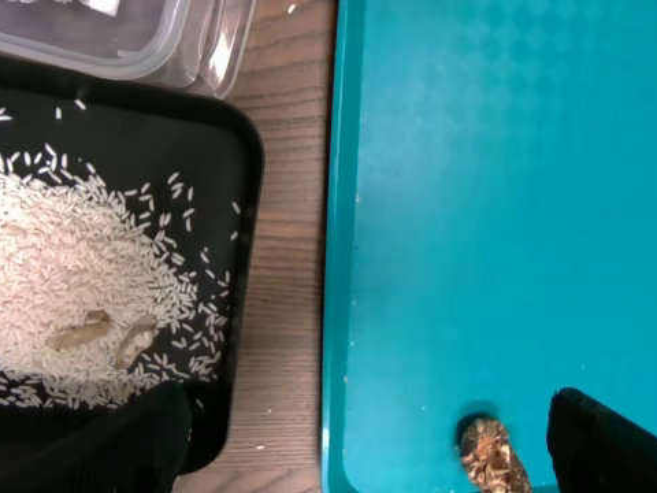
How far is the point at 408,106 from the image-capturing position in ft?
0.813

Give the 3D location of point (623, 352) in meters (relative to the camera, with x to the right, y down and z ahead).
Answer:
(0.207, 0.075, 0.292)

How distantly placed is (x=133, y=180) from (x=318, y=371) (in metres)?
0.149

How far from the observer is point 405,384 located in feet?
0.911

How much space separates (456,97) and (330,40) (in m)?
0.077

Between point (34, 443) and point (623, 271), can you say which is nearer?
point (34, 443)

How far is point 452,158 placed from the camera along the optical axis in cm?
25.6

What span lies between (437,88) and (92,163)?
18.7 centimetres

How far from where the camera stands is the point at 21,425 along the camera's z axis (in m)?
0.252

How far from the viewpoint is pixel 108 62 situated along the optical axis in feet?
0.749

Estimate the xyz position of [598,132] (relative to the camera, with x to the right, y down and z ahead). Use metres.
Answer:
(0.169, -0.072, 0.262)

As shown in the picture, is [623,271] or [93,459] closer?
[93,459]

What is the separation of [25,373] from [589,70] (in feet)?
1.192

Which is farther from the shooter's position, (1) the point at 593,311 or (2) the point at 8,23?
(1) the point at 593,311

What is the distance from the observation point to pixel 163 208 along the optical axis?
243mm

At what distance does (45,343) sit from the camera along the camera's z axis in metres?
0.248

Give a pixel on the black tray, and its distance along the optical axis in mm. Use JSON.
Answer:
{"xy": [97, 123], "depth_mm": 232}

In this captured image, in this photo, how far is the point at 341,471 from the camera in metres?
0.282
